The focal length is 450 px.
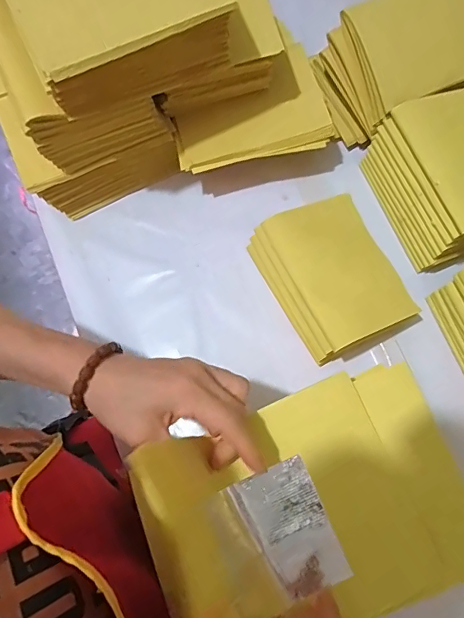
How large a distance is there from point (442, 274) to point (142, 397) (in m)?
0.396

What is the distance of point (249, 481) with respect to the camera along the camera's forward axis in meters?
0.325

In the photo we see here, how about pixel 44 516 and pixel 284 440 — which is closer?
pixel 44 516

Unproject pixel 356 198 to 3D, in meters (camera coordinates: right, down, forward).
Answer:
(0.158, -0.138, 0.559)

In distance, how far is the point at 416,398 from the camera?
0.329 metres

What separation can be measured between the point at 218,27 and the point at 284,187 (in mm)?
204

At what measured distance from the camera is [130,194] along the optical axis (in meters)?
0.564

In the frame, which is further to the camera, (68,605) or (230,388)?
(230,388)

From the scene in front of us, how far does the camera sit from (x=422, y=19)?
47.5cm

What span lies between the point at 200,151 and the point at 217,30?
12.8cm

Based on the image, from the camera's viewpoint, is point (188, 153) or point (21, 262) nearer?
point (188, 153)

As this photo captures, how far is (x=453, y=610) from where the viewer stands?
1.411 ft

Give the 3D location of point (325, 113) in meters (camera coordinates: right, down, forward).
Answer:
(0.104, -0.214, 0.497)

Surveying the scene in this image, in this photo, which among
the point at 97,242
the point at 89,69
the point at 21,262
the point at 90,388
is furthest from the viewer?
the point at 21,262

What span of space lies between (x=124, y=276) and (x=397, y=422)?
0.353 meters

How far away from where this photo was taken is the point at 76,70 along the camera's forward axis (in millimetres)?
363

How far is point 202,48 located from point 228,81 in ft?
0.243

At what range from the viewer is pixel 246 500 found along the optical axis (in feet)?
1.055

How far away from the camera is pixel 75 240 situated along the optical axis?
1.791ft

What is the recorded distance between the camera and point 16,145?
51.4cm

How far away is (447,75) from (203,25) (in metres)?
0.290

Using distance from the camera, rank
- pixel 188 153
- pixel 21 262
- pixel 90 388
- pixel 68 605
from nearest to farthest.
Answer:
pixel 68 605 → pixel 90 388 → pixel 188 153 → pixel 21 262

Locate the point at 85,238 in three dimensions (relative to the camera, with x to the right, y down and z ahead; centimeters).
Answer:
(-16.9, -8.1, 54.9)
